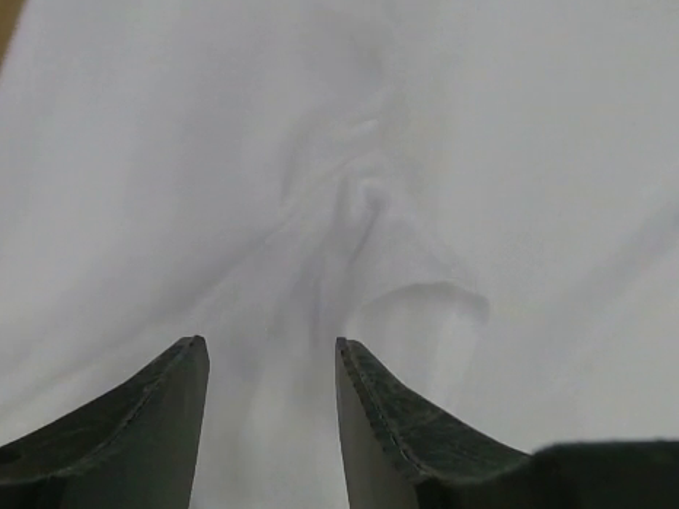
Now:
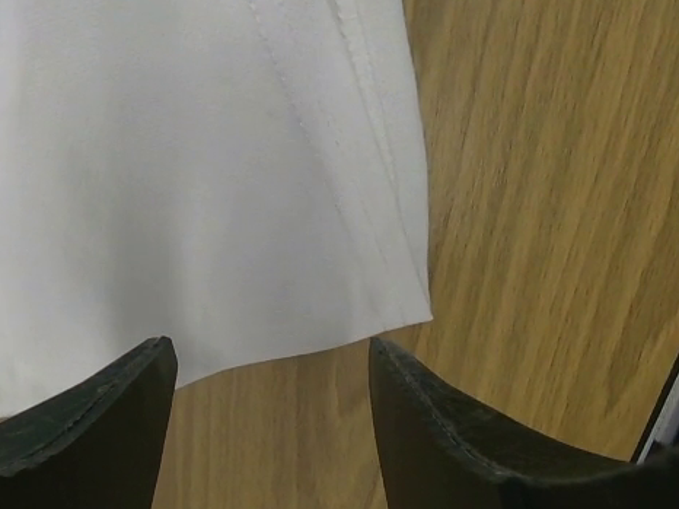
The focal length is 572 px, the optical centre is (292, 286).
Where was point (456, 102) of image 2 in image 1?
out of view
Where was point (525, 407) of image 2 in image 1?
out of view
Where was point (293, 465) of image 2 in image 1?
out of view
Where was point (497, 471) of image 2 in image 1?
on the gripper
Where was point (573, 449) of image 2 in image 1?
on the gripper
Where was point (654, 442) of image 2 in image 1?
out of view
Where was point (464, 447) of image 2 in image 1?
on the gripper
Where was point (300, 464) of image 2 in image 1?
out of view
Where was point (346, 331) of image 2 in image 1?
out of view
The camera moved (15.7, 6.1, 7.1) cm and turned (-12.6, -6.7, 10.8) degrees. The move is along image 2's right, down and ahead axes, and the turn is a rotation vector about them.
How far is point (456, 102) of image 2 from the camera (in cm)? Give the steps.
In image 1: out of view, so can't triangulate
Depth ~ 15.4 cm
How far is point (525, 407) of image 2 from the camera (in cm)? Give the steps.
In image 1: out of view, so can't triangulate
Depth ~ 19.7 cm
